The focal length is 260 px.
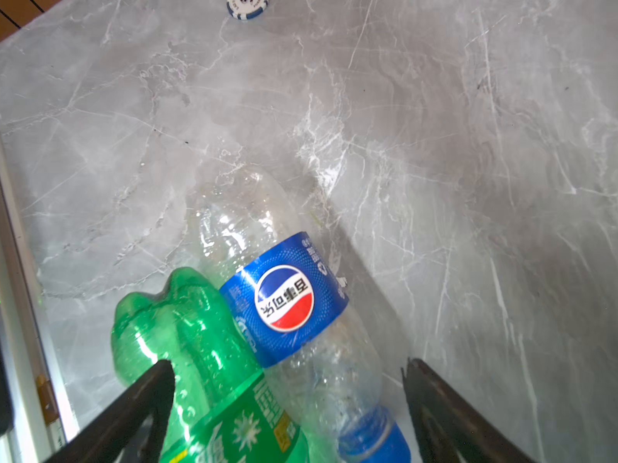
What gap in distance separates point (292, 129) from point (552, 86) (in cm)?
18.3

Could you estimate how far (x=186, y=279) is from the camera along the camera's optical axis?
13.4cm

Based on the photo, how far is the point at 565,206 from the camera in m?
0.173

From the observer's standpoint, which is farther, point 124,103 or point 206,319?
point 124,103

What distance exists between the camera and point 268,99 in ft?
0.682

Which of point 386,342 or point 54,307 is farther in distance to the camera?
point 54,307

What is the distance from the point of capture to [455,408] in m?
0.072

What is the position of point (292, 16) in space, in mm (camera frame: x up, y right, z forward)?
(179, -15, 225)

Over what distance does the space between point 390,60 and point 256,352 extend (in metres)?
0.217

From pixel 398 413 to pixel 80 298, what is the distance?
228mm

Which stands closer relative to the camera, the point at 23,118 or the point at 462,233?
the point at 462,233

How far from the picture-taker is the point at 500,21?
207 millimetres

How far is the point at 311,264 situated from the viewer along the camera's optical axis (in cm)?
12.3

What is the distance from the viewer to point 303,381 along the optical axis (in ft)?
0.373

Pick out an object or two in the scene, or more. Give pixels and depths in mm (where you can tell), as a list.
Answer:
- clear Pepsi bottle (284,305)
- green bottle (199,352): 117 mm

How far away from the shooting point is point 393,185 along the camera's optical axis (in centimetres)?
18.4

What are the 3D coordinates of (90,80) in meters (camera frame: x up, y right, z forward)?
(0.136, -0.209, 0.229)

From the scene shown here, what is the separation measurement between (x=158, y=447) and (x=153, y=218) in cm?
15.2
